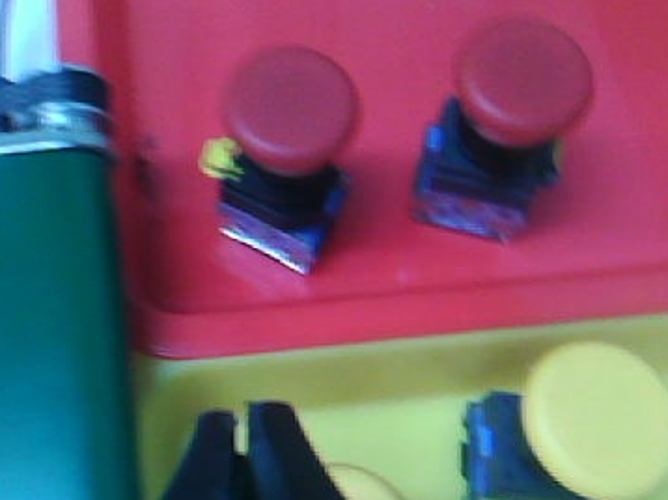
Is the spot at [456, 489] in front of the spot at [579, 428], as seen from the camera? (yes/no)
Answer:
no
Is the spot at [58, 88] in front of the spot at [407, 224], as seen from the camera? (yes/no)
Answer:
yes
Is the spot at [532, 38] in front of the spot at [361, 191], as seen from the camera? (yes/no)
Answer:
yes
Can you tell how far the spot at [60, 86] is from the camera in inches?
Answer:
10
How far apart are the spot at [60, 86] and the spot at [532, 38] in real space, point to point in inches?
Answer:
5
